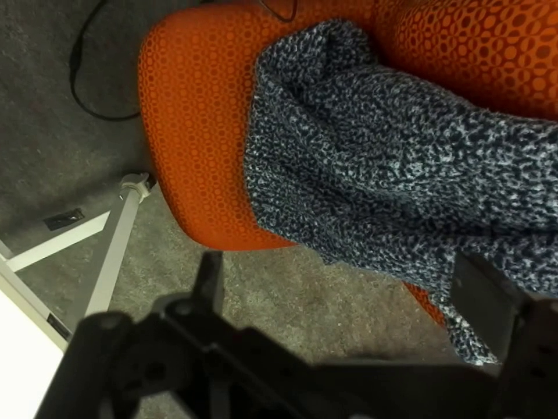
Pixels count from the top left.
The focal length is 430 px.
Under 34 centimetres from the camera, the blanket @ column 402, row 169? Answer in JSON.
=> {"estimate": false}
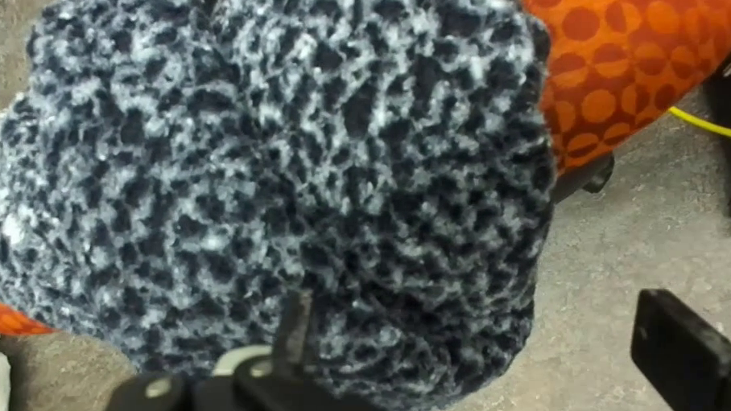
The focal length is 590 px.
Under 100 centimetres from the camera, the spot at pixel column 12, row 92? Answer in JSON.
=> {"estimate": false}
